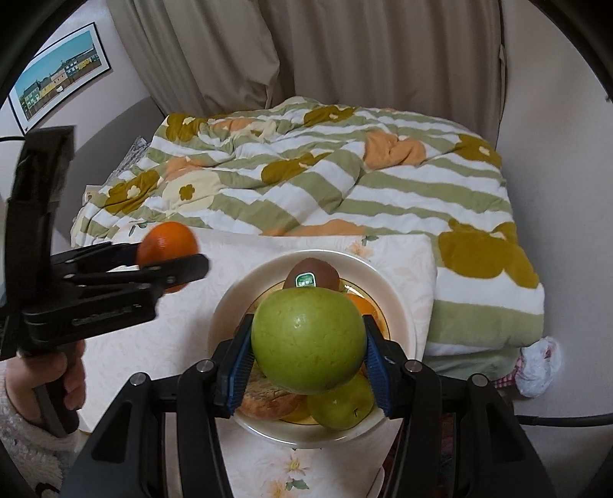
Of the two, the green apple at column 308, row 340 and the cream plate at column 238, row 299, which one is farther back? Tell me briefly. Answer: The more distant is the cream plate.
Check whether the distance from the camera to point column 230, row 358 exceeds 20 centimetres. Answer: No.
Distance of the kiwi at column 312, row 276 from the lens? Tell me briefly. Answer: About 22 centimetres.
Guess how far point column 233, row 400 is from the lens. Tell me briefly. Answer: Estimated at 6 centimetres.
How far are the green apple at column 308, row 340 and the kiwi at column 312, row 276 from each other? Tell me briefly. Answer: Around 14 centimetres.
